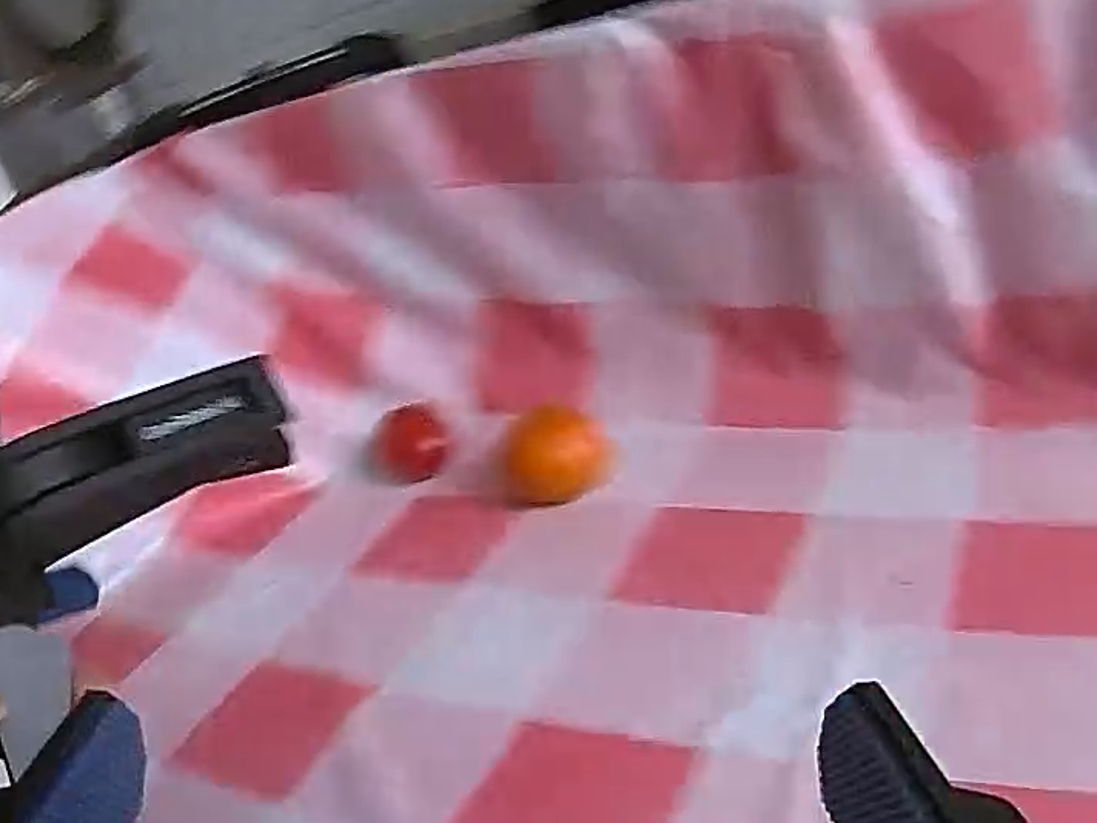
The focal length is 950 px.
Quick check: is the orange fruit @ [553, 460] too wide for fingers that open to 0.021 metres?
Yes.
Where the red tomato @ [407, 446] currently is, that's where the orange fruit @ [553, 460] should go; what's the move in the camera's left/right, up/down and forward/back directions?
Left by 0.060 metres, up by 0.006 metres, forward by 0.055 metres.
